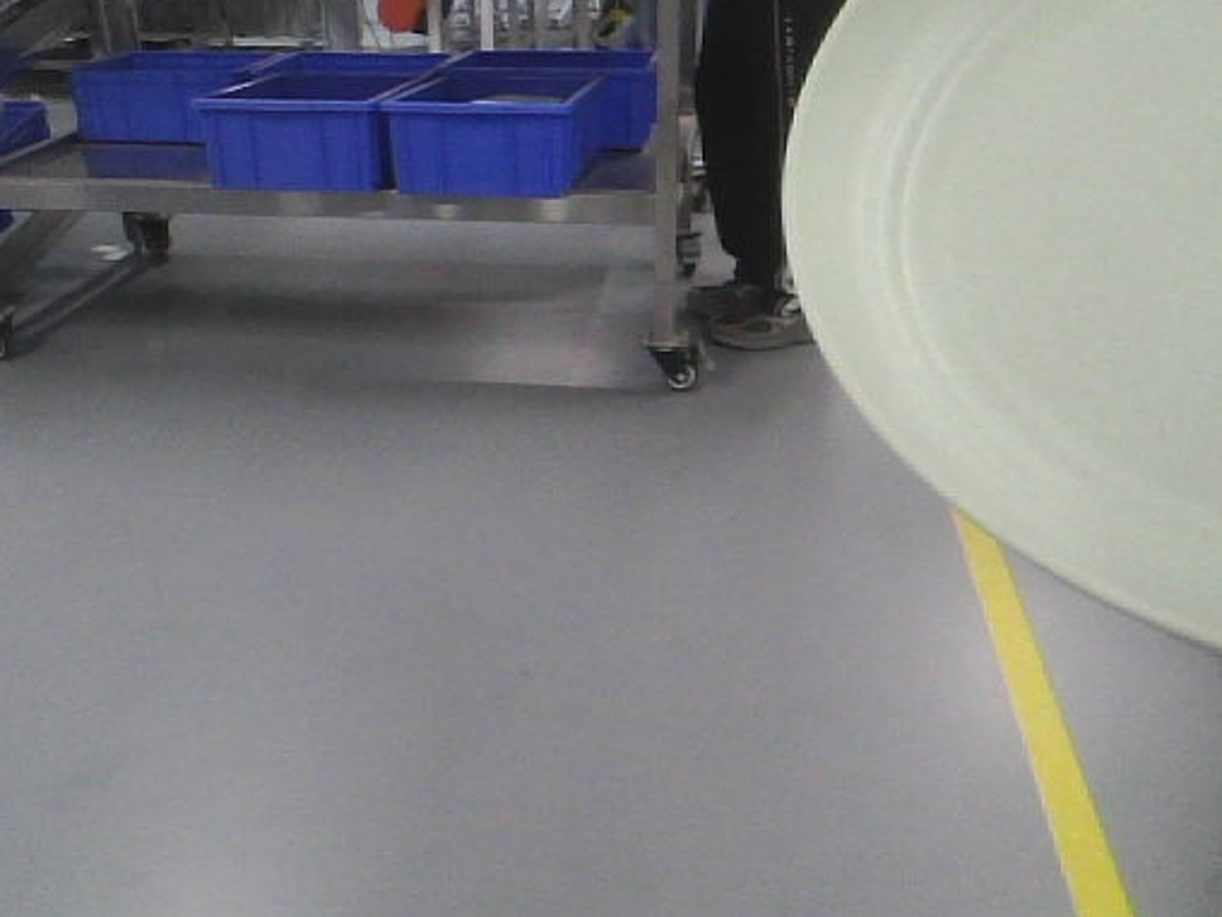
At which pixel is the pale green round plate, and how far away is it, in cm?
(1054, 164), 27.0 cm
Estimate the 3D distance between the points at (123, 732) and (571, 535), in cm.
72.6
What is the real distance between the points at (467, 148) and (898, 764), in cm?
132.7
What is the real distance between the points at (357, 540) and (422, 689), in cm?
42.1
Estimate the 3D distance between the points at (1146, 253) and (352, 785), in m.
1.259
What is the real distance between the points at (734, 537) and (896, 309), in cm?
161.8
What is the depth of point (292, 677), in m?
1.554
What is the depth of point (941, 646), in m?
1.601
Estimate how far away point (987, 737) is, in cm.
140.9
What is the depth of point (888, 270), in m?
0.269
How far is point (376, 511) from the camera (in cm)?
194.5
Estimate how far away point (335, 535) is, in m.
1.883
